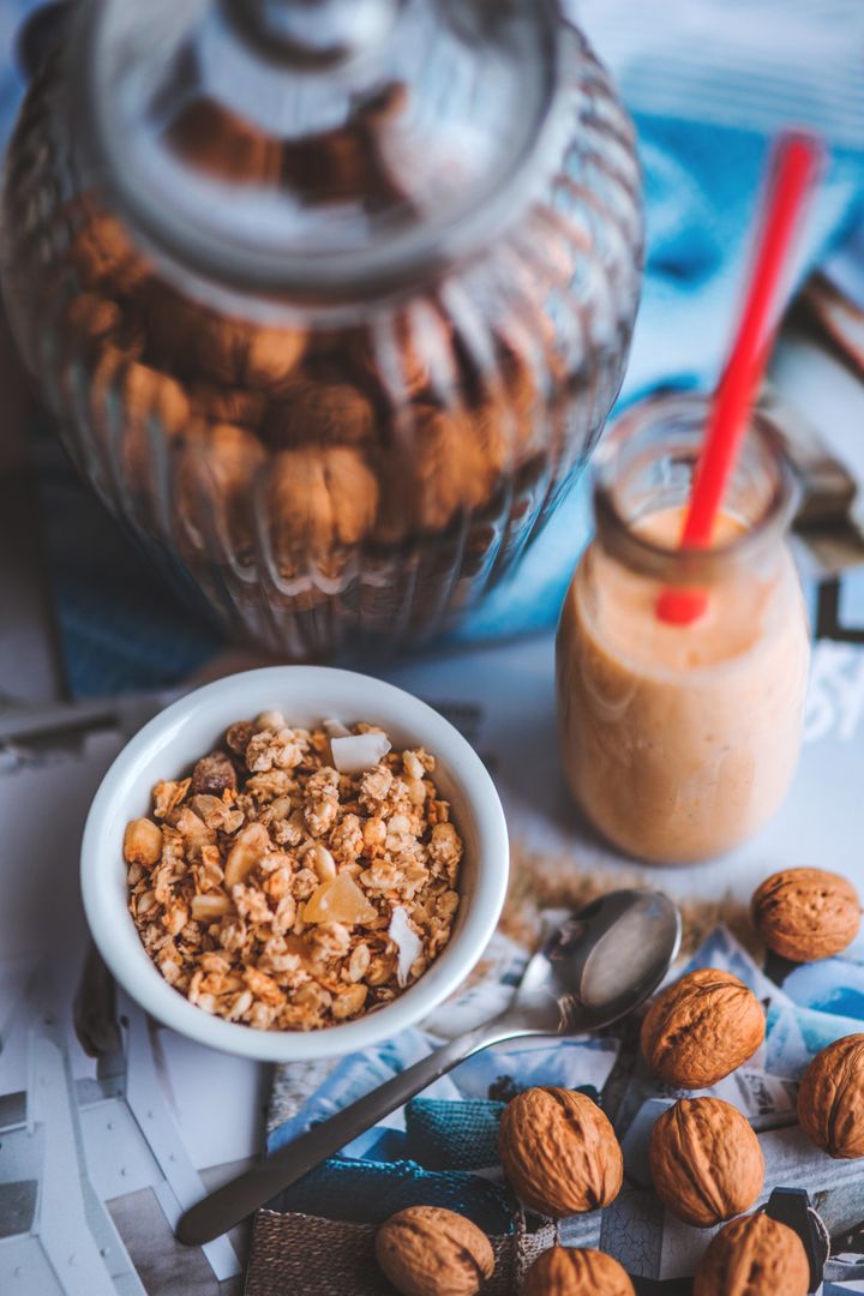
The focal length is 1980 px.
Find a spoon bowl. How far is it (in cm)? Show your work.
Pixel: (598, 965)
Edges: (501, 1025), (673, 905)
Span in the image = √((673 − 501)² + (1025 − 905)²) = 210 px
Physical span ≈ 6.4 cm
Distance = focal length × physical span / span in the image = 1980 × 6.4 / 210 = 60.3 cm
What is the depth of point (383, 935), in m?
0.562
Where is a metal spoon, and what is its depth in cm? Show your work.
Pixel: (539, 1007)
Edges: (178, 1236), (679, 913)
Span in the image = √((679 − 178)² + (1236 − 913)²) = 596 px
Physical span ≈ 17.9 cm
Distance = focal length × physical span / span in the image = 1980 × 17.9 / 596 = 59.5 cm
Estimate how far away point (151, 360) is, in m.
0.520
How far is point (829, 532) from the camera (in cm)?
68.2
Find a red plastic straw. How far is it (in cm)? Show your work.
Pixel: (743, 360)
Edges: (677, 621), (801, 135)
Span in the image = √((801 − 677)² + (621 − 135)²) = 502 px
Physical span ≈ 12.5 cm
Distance = focal length × physical span / span in the image = 1980 × 12.5 / 502 = 49.3 cm
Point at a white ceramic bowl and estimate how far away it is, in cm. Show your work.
Pixel: (299, 709)
Edges: (82, 864), (505, 826)
Span in the image = √((505 − 82)² + (864 − 826)²) = 425 px
Physical span ≈ 12.3 cm
Distance = focal length × physical span / span in the image = 1980 × 12.3 / 425 = 57.3 cm
